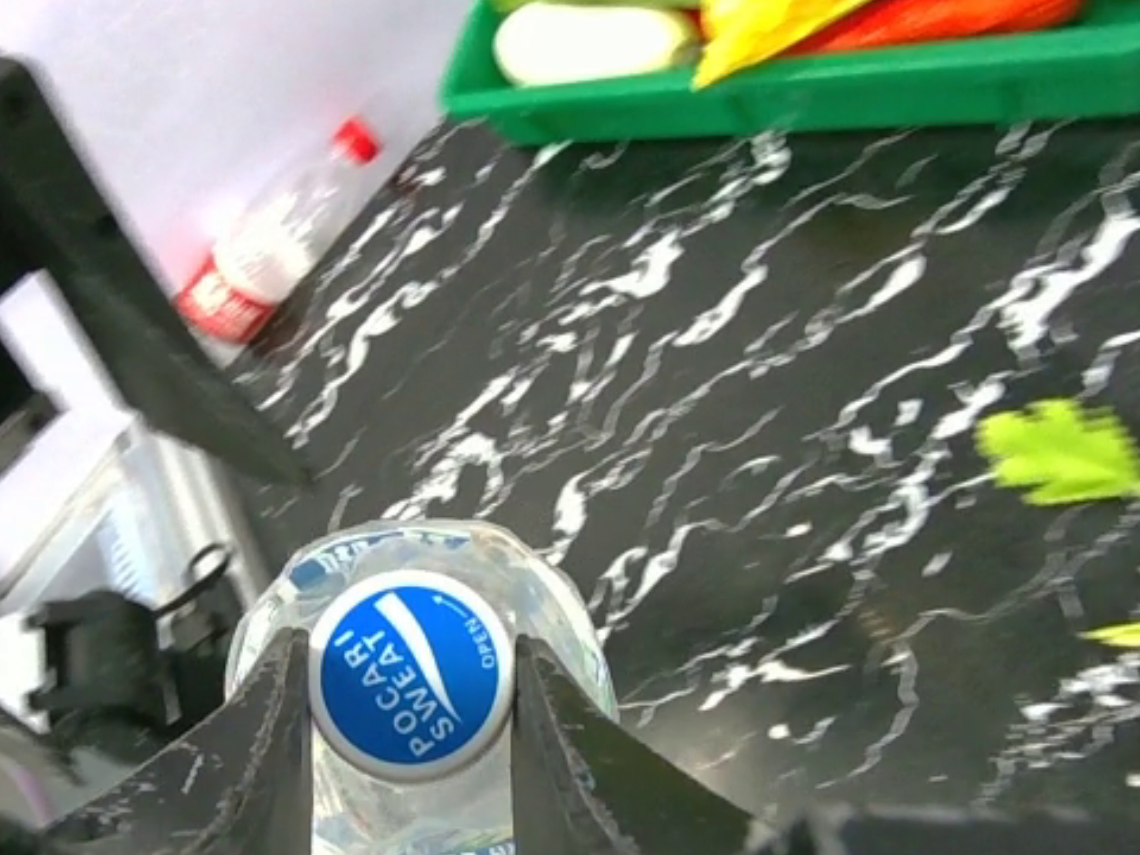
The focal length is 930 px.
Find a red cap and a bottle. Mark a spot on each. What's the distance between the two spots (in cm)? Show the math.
Red cap: at (355, 138), depth ≈ 65.6 cm
Bottle: at (279, 238), depth ≈ 68.9 cm
Difference across the image ≈ 8.5 cm
Depth difference = 68.9 − 65.6 = 3.3 cm
Distance = √(difference across the image² + depth difference²) = √(8.5² + 3.3²) = 9.1 cm
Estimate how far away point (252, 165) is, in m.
0.675
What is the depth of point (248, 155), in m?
0.667
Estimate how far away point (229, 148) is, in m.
0.659
